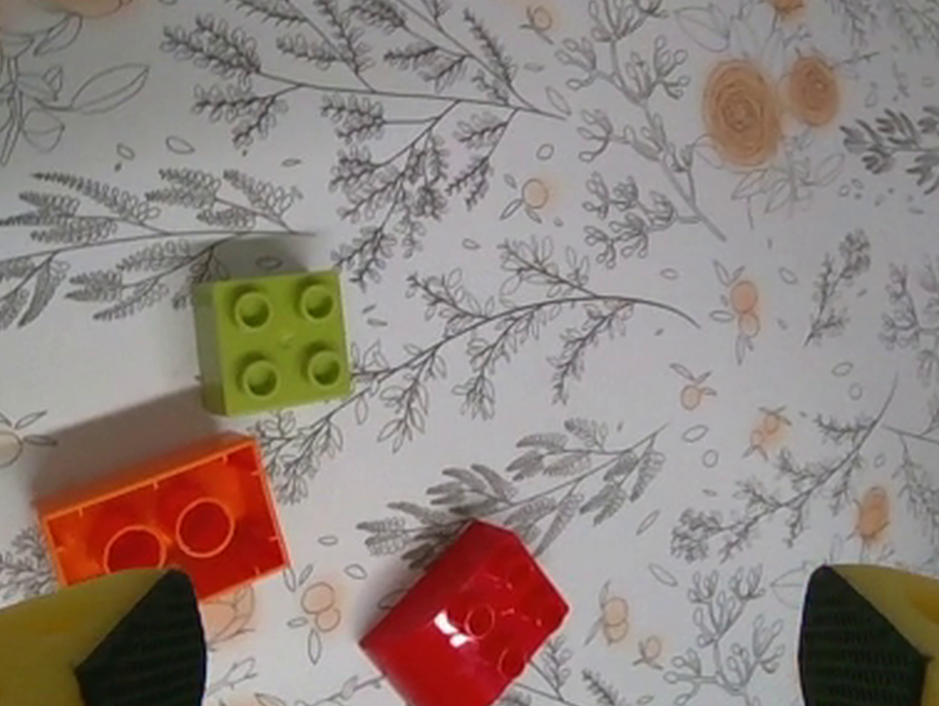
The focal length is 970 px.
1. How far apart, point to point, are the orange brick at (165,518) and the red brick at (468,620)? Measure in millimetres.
I'd say 85 millimetres.
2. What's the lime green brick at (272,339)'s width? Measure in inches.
I'd say 1.4 inches.
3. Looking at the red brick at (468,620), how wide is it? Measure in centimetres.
My estimate is 5.0 centimetres.
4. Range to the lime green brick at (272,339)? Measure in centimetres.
Around 23.0 centimetres.
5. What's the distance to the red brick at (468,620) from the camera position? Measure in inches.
It's about 9.9 inches away.
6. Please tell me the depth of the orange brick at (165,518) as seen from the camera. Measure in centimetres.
The depth is 21.2 centimetres.
